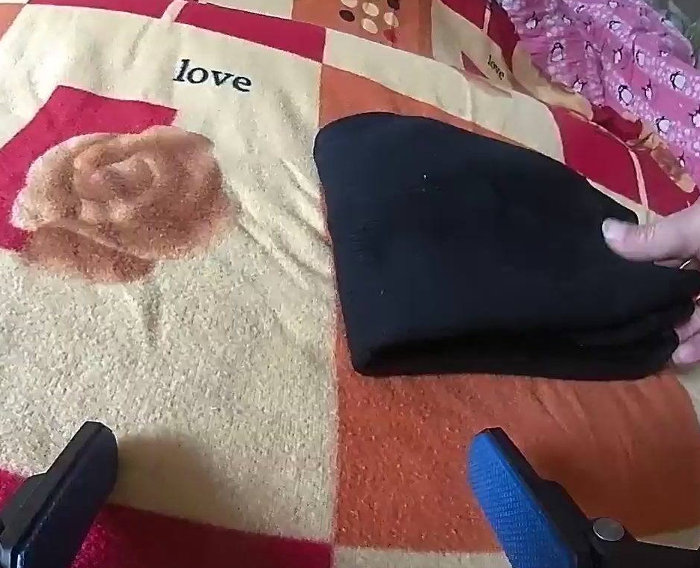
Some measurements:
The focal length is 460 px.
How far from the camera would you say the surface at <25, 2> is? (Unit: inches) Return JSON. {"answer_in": 10.7}
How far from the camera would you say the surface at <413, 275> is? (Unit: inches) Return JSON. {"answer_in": 6.6}
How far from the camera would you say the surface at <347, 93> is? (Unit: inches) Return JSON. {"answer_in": 12.3}
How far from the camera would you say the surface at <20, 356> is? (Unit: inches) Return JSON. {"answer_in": 4.5}
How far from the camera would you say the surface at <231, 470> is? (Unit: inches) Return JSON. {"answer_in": 4.4}
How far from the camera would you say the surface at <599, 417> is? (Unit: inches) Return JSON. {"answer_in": 6.7}
